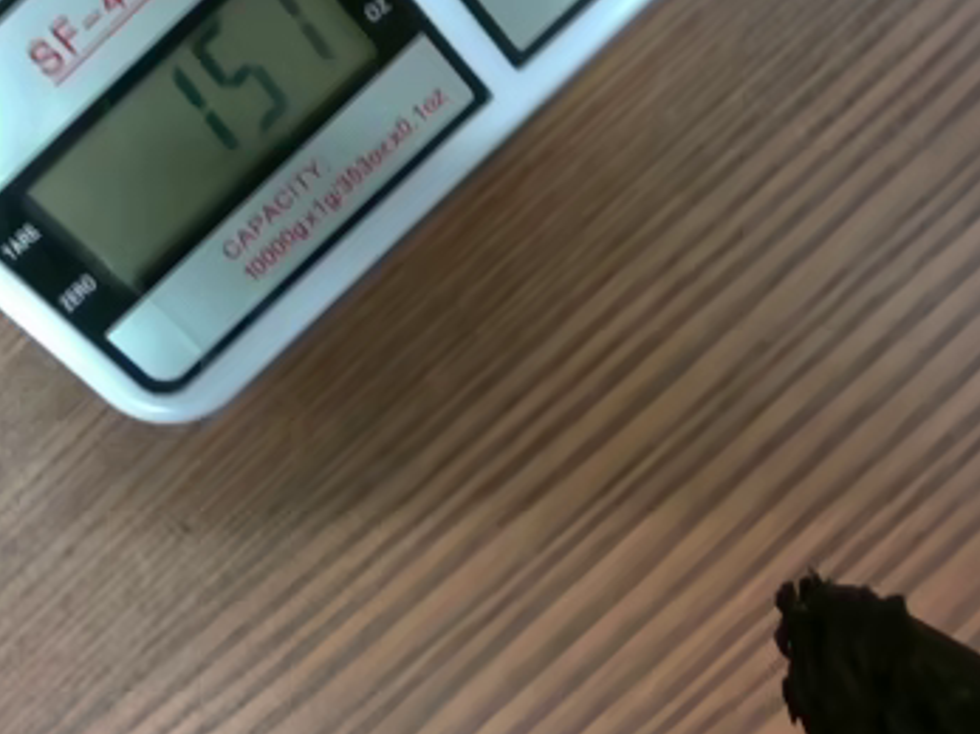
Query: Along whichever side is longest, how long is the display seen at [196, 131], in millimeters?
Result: It comes to about 50 millimeters.
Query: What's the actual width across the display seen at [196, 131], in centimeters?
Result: About 2 centimeters.
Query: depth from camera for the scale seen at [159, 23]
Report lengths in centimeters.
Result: The camera is 13 centimeters from the scale seen at [159, 23].
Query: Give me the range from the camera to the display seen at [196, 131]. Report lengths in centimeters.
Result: It's 13 centimeters away.
